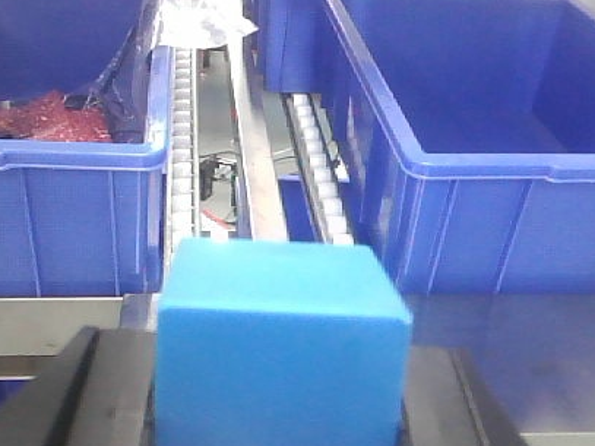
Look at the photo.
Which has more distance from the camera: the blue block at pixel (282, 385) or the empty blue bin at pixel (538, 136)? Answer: The empty blue bin
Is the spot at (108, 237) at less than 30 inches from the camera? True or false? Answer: True
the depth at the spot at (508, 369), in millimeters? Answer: 575 millimeters
